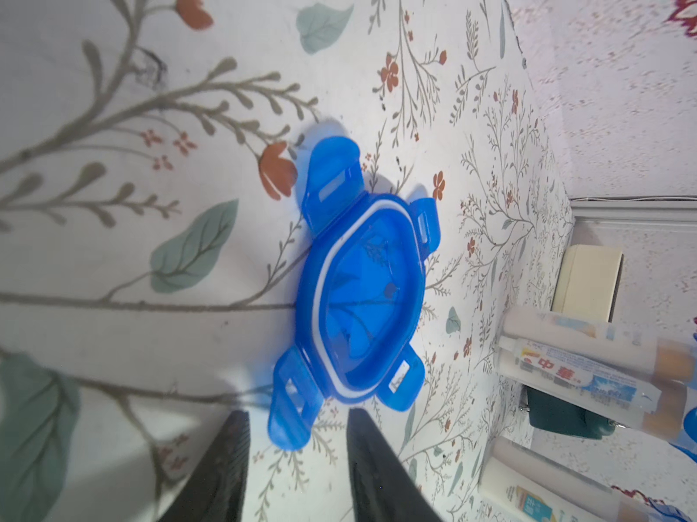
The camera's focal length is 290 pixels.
1. Less than 380 mm from the camera: is that where the closed jar at pixel (563, 344) is?
Yes.
2. Less than 500 mm from the camera: is that where the spot at (495, 425) is?
Yes.
3. Less than 34 mm from the camera: is that where the tabletop at pixel (133, 113) is?
No.
4. Less than 560 mm from the camera: is that where the toothpaste tube at pixel (586, 377) is?
Yes.
5. Less than 90 mm from the camera: is that where the loose blue lid at pixel (359, 298) is?
No.
6. Less than 110 mm from the camera: is that where the spot at (455, 202) is?
No.
7. Would you say the spot at (310, 307) lies more than 160 mm from where the camera is?
No.
8. Please determine how far apart the closed jar at pixel (563, 344) and the tabletop at pixel (133, 113) are. I need it in millimeters. Digits only.
347
